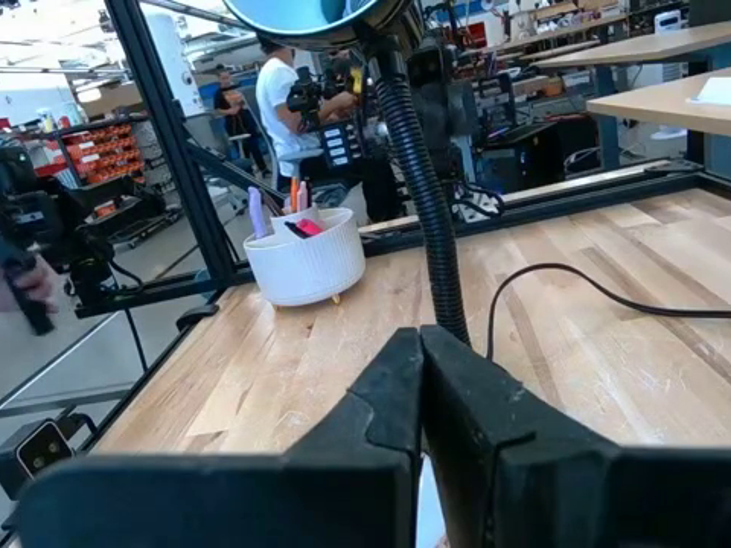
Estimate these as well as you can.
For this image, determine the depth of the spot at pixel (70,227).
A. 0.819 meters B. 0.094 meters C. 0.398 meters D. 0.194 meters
A. 0.819 meters
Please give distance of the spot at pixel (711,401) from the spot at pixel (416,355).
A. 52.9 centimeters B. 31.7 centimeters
B. 31.7 centimeters
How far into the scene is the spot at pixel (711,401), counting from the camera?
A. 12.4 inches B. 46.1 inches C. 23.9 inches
A. 12.4 inches
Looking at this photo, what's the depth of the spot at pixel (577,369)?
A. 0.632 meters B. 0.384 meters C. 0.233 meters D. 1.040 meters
B. 0.384 meters
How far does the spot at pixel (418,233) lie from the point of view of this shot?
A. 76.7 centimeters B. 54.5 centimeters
A. 76.7 centimeters
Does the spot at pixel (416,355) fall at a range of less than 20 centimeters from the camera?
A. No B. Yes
B. Yes
